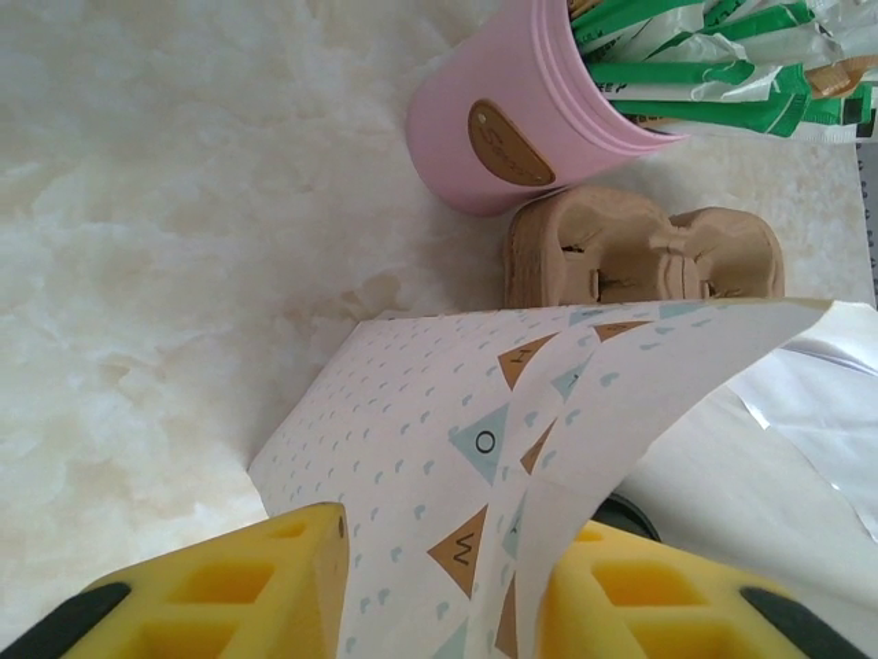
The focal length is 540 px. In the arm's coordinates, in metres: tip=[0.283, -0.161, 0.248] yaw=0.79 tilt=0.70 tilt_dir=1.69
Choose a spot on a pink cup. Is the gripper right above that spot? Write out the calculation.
Pink cup: pixel (511, 124)
Going straight down, the gripper lands at: (239, 420)
Error right in the picture ~ 0.108 m
Error up in the picture ~ 0.149 m
Picture right, in the arm's axes = (cos(yaw), sin(yaw)) = (cos(0.79), sin(0.79)) = (0.704, 0.710)
Picture up, in the arm's axes = (-sin(yaw), cos(yaw)) = (-0.710, 0.704)
Move = error right * picture right + error up * picture up = 0.108 * (0.704, 0.710) + 0.149 * (-0.710, 0.704) = (-0.030, 0.182) m
New position = tip + move = (0.283, -0.161) + (-0.030, 0.182) = (0.253, 0.021) m
Distance to move = sqrt((-0.030)**2 + 0.182**2) = 0.184 m
Lined up (within 0.02 m)? 0.184 >= 0.02, so no
